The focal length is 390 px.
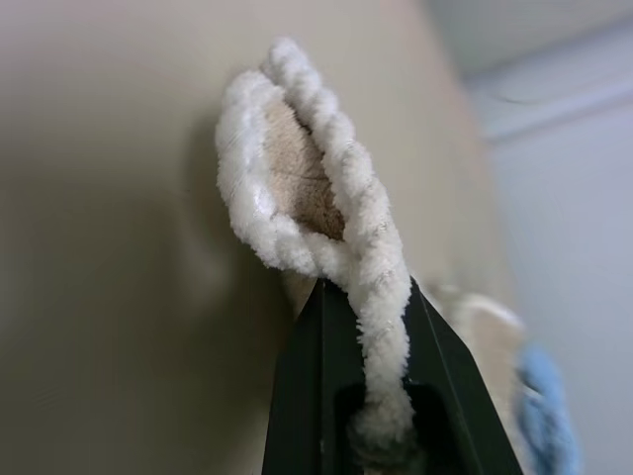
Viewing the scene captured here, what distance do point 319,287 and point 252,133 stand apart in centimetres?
3.9

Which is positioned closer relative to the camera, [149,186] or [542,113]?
[149,186]

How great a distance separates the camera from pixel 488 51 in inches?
34.44

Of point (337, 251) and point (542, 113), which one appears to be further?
point (542, 113)

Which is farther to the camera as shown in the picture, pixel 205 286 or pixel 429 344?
pixel 205 286

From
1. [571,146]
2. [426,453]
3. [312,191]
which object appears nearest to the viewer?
[426,453]

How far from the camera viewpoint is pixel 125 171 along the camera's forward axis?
0.312ft

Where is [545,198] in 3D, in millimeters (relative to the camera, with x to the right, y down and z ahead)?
(498, -88, 839)

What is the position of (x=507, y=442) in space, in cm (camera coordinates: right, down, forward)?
(2.8, 2.9, 5.5)

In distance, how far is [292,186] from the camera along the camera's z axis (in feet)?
0.309

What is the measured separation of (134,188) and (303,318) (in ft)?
0.185

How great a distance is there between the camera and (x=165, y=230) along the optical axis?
100mm

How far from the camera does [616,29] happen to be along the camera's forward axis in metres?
0.818

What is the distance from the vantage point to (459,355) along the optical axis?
0.212 feet

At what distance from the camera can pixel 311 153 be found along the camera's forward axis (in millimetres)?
97

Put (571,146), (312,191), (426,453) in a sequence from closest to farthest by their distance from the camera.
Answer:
(426,453) → (312,191) → (571,146)

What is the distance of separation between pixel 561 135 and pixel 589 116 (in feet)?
0.214

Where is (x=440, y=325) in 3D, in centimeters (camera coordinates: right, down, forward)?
(2.2, 1.5, 6.8)

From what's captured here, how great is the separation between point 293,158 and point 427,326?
52 mm

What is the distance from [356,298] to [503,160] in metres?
0.932

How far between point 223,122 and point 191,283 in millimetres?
41

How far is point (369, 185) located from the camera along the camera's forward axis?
0.080 metres

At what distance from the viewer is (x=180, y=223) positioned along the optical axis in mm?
104
